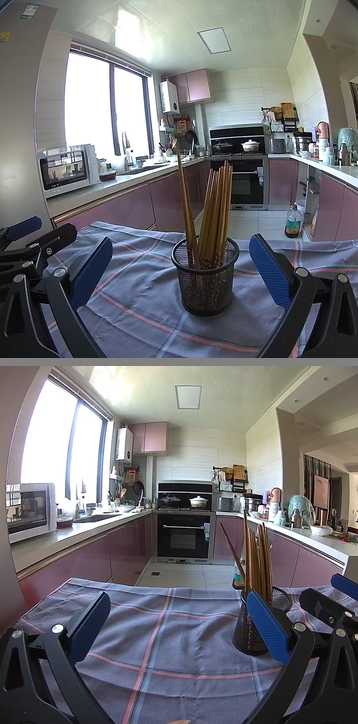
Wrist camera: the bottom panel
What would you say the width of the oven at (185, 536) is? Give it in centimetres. The oven at (185, 536): about 84.5cm.
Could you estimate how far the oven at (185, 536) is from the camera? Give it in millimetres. 2421mm, roughly.
